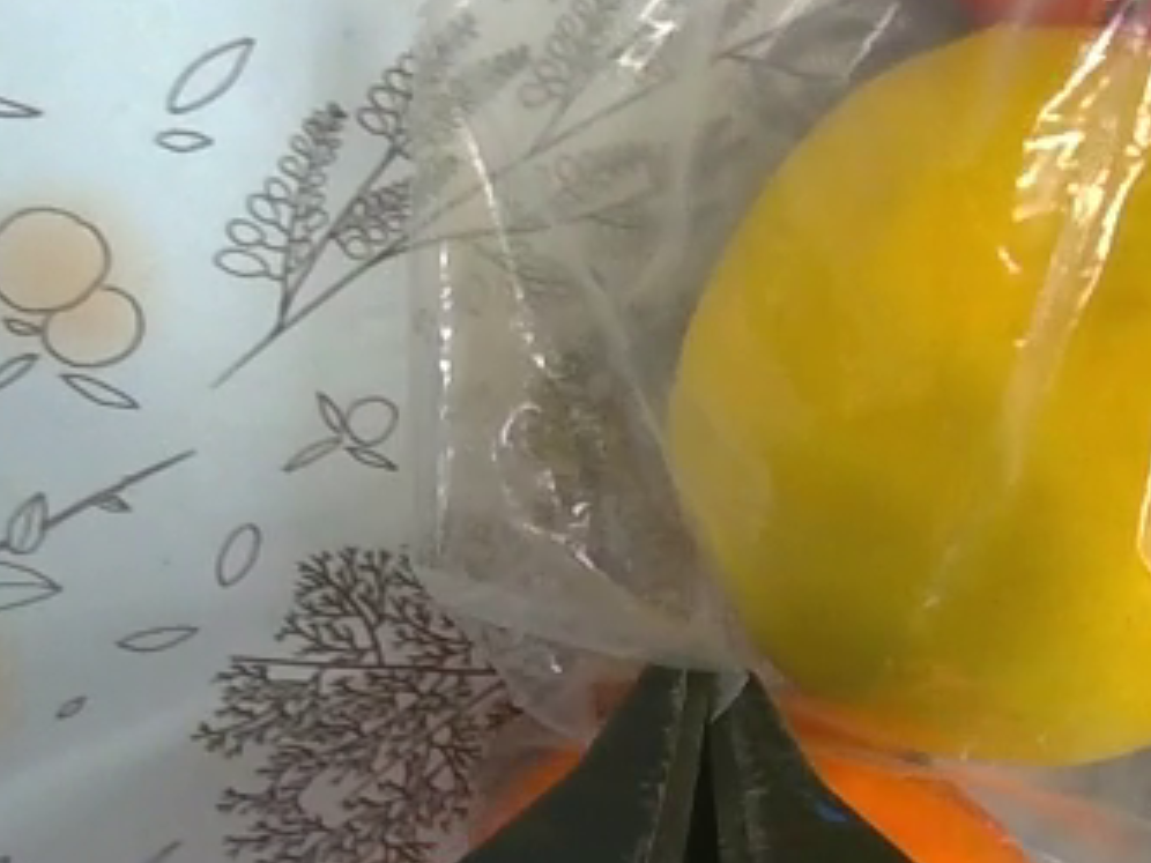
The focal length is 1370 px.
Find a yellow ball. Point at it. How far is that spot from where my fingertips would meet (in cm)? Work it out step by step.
Where the fingertips would meet: pixel (705, 693), depth ≈ 14.9 cm
Yellow ball: pixel (1027, 396), depth ≈ 12.2 cm
Forward = object depth - fingertip depth = 12.2 - 14.9 = -2.7 cm
Right of the fingertips ≈ 2.9 cm
Down from the fingertips ≈ -3.0 cm
Total distance = √(forward² + right² + down²) = √((-2.7)² + 2.9² + (-3.0)²) = 5.0 cm
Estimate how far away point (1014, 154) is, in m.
0.12
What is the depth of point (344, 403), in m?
0.14
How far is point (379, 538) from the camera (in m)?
0.15
